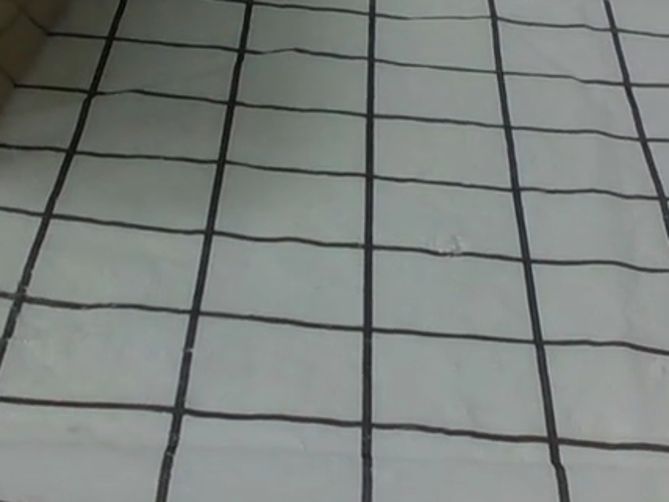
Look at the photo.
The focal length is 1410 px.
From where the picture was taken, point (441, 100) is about 50.3 cm away.
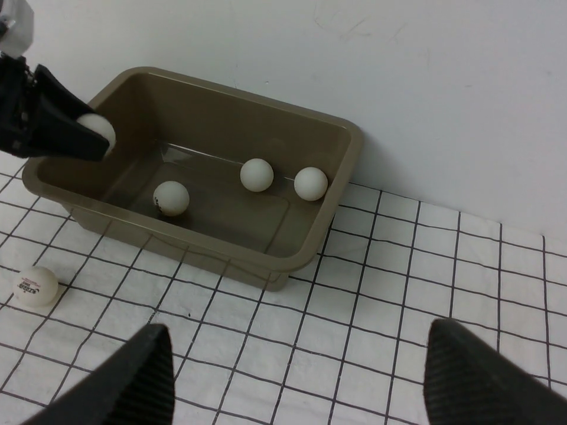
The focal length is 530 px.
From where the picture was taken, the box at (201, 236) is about 49.2 cm away.
